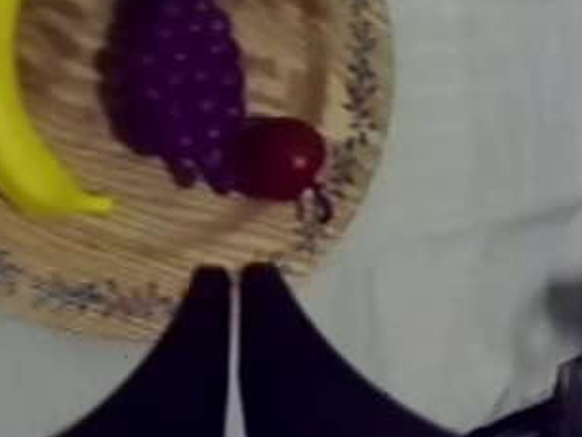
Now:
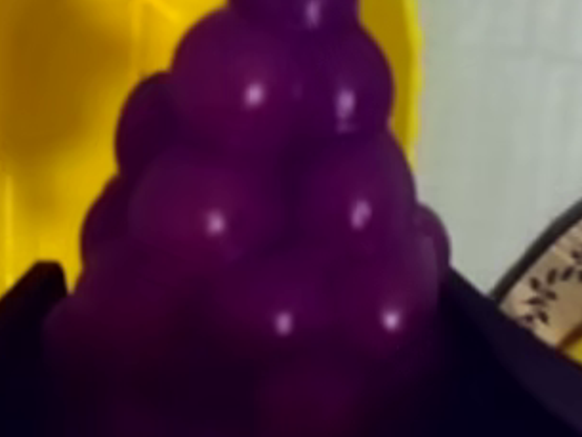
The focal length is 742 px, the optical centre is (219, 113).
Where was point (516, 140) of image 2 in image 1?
out of view
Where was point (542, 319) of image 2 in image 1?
out of view
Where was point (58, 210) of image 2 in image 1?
out of view
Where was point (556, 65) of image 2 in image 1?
out of view
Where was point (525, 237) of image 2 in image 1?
out of view
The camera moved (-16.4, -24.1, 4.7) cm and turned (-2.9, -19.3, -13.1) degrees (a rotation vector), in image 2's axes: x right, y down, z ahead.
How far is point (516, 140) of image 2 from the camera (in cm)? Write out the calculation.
Match in image 1: out of view, so can't triangulate
Estimated depth ≈ 36.2 cm
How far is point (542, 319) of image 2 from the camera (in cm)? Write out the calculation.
Match in image 1: out of view, so can't triangulate
Estimated depth ≈ 36.0 cm
